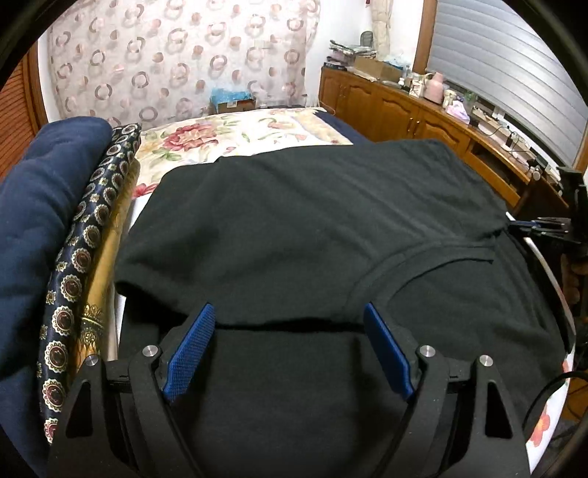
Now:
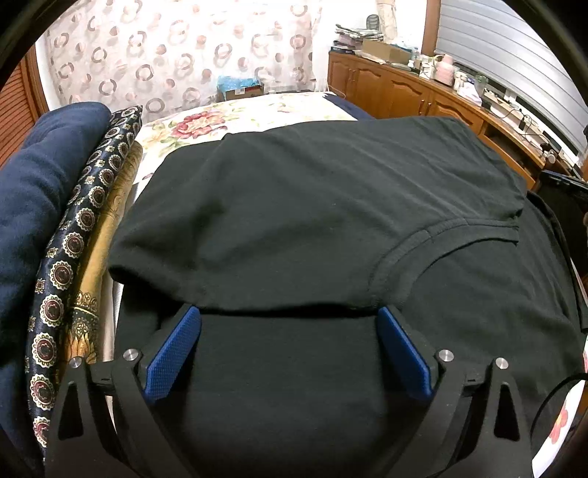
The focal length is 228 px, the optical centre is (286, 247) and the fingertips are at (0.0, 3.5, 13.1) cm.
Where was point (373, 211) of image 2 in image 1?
[354, 235]
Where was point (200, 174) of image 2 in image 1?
[197, 197]
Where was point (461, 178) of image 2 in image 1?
[440, 201]
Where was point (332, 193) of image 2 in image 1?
[318, 218]
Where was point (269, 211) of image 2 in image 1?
[262, 235]
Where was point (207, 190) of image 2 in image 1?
[204, 213]
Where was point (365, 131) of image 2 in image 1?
[352, 156]
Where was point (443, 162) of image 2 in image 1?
[423, 186]
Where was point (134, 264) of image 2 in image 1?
[138, 279]
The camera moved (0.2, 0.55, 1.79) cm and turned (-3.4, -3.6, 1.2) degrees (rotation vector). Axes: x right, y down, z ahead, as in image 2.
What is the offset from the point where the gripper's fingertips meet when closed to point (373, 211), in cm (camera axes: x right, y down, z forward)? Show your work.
In image 1: (354, 235)
Lens distortion: small
With the camera's turn undone = (354, 235) rotated by (3.4, 3.6, -1.2) degrees = (370, 219)
Shift in y = 219 - 211 = 8 px, too small to triangulate
Depth ≈ 15.3 cm
Right of the camera ≈ 6.2 cm
Down from the camera ≈ -2.6 cm
Offset = (right, down, depth) - fingertips = (6.2, -2.6, 15.3) - (0.0, 3.5, 13.1) = (6.2, -6.1, 2.2) cm
If I closed now, would that point be between the fingertips? no
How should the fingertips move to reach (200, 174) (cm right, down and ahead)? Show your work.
In image 1: (197, 197)
Lens distortion: too large to triangulate
Depth ≈ 15.4 cm
Right of the camera ≈ -6.4 cm
Down from the camera ≈ -5.4 cm
Offset = (right, down, depth) - fingertips = (-6.4, -5.4, 15.4) - (0.0, 3.5, 13.1) = (-6.4, -8.9, 2.3) cm
If I closed now, would that point be between the fingertips? no
